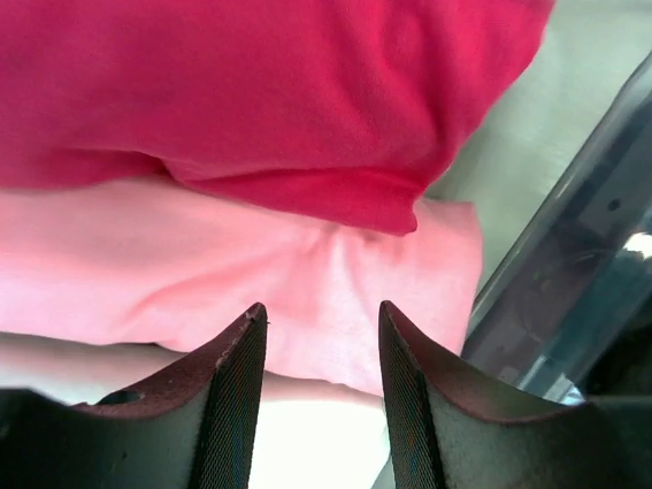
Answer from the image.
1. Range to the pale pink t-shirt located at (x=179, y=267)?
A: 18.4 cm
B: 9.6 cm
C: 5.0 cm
A
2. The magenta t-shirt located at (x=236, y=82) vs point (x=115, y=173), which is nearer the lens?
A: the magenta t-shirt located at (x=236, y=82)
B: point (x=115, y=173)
A
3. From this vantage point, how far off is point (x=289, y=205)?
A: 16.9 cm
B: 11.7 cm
A
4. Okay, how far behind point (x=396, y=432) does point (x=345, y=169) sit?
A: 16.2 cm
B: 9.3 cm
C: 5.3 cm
C
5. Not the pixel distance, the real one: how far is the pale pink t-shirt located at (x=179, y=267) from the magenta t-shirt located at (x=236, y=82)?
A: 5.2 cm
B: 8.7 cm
B
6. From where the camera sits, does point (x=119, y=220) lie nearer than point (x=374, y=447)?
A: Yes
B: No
A
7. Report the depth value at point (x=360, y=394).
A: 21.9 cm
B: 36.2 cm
A
